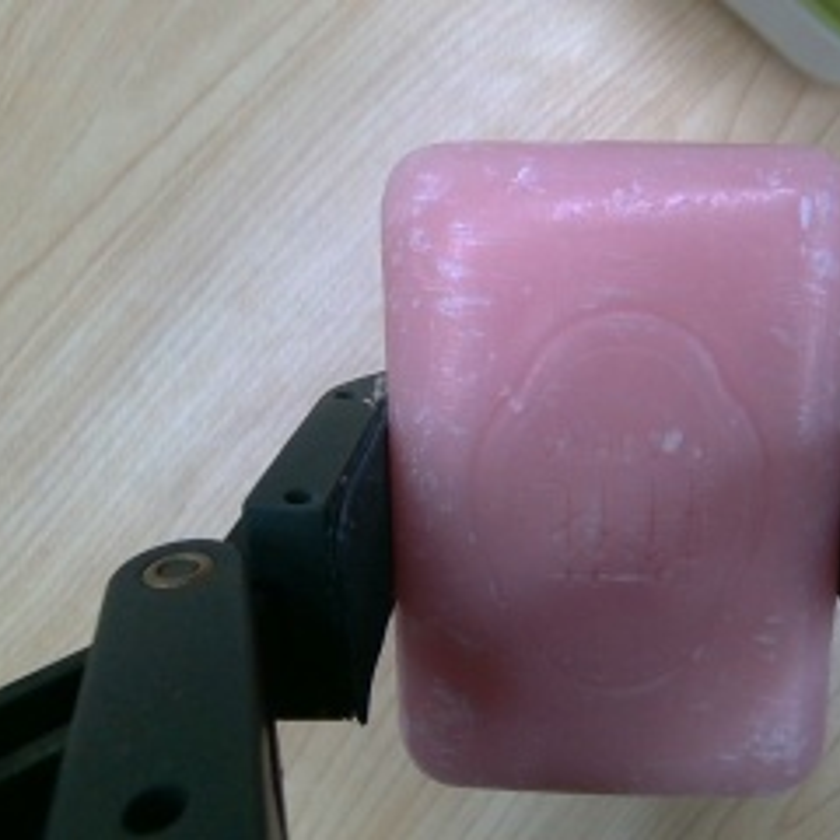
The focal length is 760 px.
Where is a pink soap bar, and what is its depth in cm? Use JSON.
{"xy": [621, 274], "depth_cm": 7.0}
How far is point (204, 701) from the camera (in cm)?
5.3
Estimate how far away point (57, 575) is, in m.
0.176
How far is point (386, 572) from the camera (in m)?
0.078
